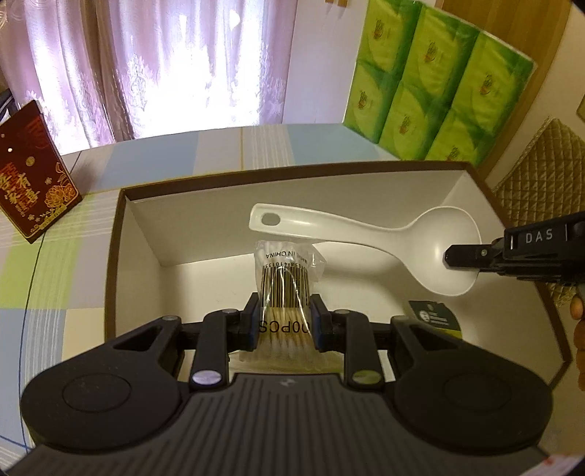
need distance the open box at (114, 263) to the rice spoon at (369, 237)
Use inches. 6.9 inches
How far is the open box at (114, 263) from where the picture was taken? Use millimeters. 146 millimeters from the camera.
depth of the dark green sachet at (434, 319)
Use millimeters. Close to 236 millimeters.
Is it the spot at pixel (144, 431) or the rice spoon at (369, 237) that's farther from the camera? The rice spoon at (369, 237) is further away.
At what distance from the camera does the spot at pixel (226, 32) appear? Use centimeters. Roughly 90.2 centimeters.
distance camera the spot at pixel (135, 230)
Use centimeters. Estimated at 19.5 centimeters.
